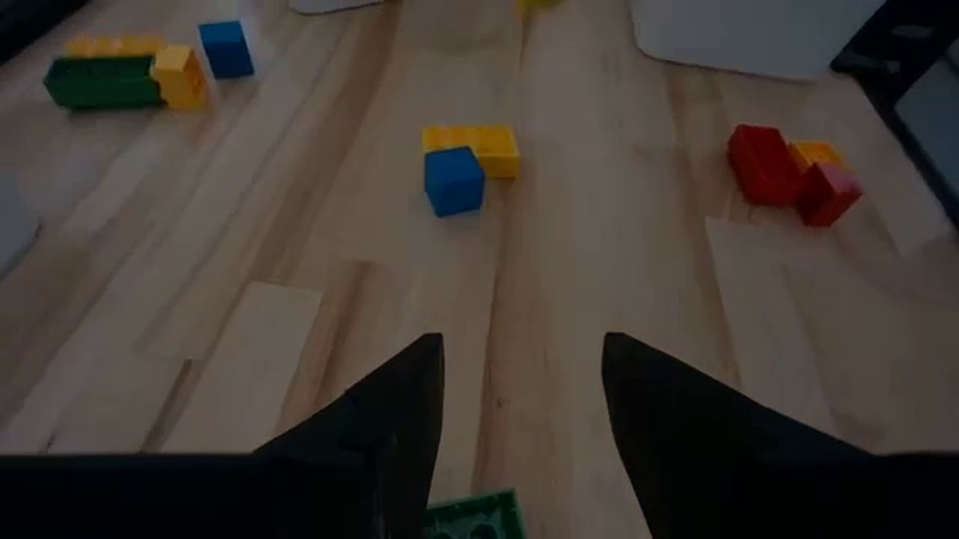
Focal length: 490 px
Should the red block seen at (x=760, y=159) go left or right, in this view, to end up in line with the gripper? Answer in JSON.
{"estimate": "left"}
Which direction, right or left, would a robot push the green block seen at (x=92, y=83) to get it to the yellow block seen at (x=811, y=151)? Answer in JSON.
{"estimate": "right"}
